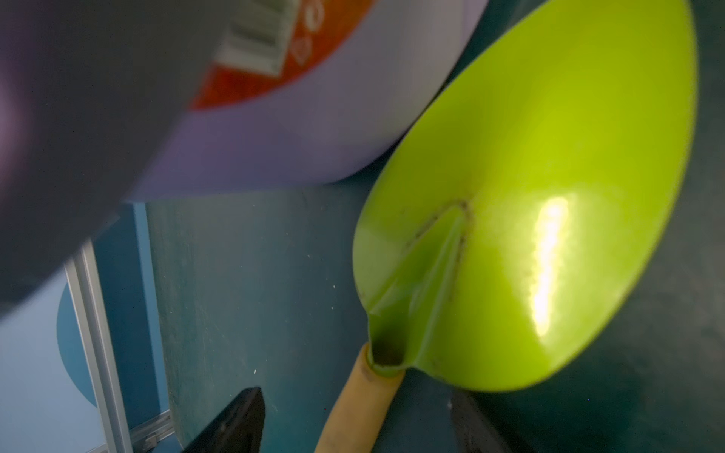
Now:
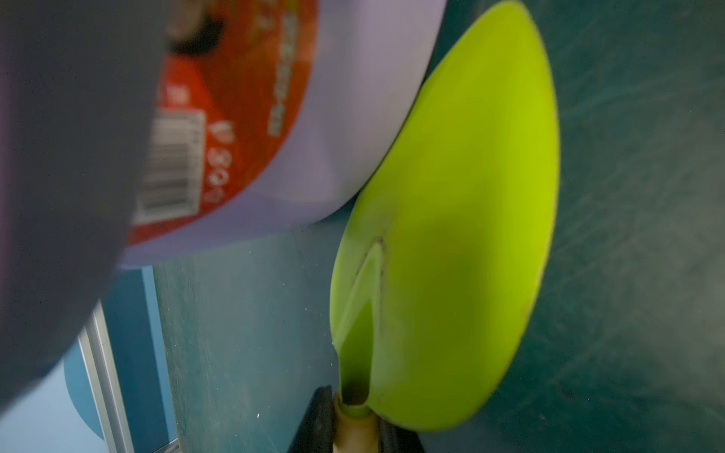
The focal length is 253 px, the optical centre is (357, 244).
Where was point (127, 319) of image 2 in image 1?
[122, 286]
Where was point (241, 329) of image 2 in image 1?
[240, 286]
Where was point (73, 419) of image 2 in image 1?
[64, 384]
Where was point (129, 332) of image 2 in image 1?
[123, 300]
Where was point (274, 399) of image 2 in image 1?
[272, 353]
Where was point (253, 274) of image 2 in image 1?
[256, 227]
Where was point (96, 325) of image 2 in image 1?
[90, 290]
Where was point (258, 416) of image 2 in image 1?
[255, 372]
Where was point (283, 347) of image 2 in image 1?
[283, 297]
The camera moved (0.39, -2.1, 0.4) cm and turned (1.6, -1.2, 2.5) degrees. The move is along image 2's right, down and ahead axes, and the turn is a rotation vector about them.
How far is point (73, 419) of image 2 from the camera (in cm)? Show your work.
Match in image 1: (64, 384)
Lens distortion: small, but non-square pixels can throw off triangulation
Depth by eye ≈ 38.0 cm
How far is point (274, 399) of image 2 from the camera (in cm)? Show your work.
Match in image 1: (272, 353)
Lens distortion: small, but non-square pixels can throw off triangulation
Depth by eye ≈ 17.6 cm
